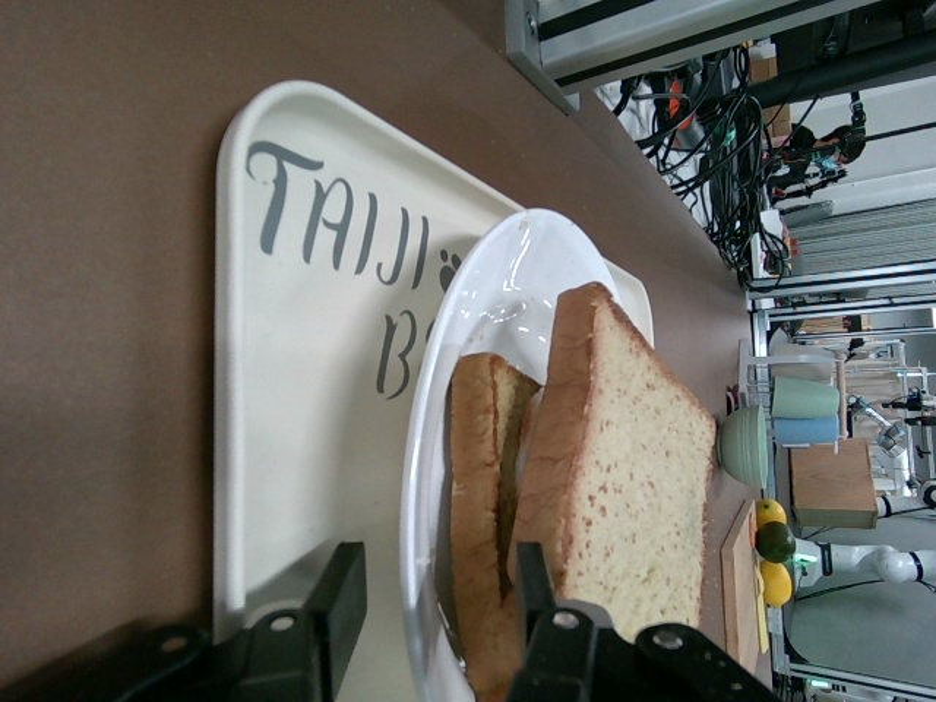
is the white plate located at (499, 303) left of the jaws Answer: Nope
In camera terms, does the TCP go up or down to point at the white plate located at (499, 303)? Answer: Up, as the camera sees it.
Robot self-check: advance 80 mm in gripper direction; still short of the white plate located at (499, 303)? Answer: Nope
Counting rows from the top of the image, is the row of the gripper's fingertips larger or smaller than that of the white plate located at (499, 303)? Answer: The row number is larger for the gripper's fingertips.
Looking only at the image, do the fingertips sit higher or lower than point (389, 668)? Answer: The fingertips are higher in the image.
